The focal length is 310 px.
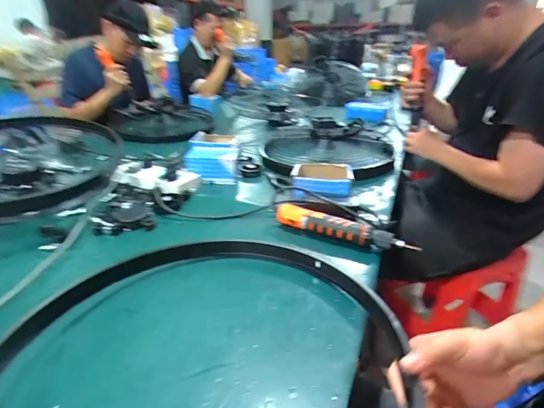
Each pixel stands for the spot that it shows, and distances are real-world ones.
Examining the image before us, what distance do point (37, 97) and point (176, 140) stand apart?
1.830m

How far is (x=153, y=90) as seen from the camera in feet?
8.500

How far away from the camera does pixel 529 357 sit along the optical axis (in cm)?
32.2

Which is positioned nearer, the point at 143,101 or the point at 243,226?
the point at 243,226

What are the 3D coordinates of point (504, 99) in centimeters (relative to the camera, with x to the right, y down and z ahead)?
(51.6, -23.3, 69.3)

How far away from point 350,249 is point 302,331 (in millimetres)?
198

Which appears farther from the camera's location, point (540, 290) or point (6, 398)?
point (540, 290)

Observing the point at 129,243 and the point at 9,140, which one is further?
the point at 9,140

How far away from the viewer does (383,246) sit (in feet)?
1.808

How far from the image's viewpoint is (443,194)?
95.4 cm

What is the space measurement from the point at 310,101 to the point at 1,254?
133.9 cm

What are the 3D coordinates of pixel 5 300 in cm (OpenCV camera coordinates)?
(-40.6, 14.8, 46.9)

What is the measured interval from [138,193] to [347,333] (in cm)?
59.6

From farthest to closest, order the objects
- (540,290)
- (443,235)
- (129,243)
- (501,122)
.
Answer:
(540,290)
(443,235)
(501,122)
(129,243)

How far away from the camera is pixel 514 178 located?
0.722 metres

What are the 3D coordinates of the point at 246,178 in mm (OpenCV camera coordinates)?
(-73, -71, 886)

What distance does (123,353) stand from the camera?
15.57 inches

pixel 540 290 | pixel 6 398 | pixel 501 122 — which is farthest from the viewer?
pixel 540 290

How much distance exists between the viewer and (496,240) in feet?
2.779

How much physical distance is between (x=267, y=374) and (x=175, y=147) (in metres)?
0.984

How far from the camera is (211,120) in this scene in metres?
1.428

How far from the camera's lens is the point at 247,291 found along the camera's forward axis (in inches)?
18.98

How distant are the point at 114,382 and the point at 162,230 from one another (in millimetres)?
318
